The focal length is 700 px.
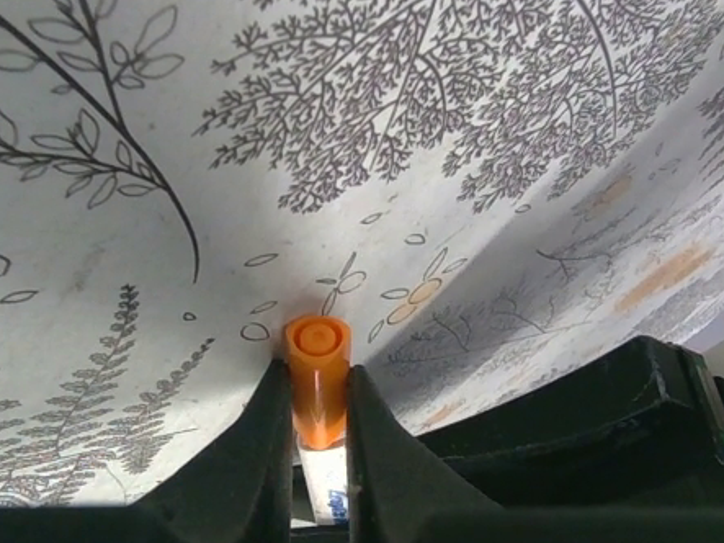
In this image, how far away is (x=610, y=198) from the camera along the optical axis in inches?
7.36

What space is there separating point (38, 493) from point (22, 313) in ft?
0.20

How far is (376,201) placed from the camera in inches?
4.61

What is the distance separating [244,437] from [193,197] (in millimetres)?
35

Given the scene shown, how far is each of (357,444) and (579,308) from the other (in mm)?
194

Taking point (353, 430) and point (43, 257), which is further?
point (353, 430)

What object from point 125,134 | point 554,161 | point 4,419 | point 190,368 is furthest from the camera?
point 554,161

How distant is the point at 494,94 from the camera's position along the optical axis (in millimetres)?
111

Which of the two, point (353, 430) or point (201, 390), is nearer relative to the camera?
point (353, 430)

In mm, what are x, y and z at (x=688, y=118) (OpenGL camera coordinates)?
(79, 37, -173)

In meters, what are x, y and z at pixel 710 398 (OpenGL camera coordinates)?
(0.085, -0.031, -0.174)

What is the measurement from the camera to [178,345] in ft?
0.38

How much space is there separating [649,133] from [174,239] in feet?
0.39

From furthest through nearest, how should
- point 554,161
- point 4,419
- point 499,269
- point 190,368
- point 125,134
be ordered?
point 499,269, point 554,161, point 190,368, point 4,419, point 125,134

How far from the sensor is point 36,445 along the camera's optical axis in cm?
11.6

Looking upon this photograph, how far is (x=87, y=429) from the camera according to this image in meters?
0.12

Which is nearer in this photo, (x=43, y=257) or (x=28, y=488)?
(x=43, y=257)

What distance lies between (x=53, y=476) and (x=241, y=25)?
9.7cm

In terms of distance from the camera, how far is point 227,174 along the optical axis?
0.291ft

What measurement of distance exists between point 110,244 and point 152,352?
3.2cm

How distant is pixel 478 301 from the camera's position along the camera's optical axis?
0.637ft

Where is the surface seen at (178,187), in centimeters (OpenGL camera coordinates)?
(-2.3, 1.0, -8.5)

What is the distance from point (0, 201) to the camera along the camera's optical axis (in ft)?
0.23
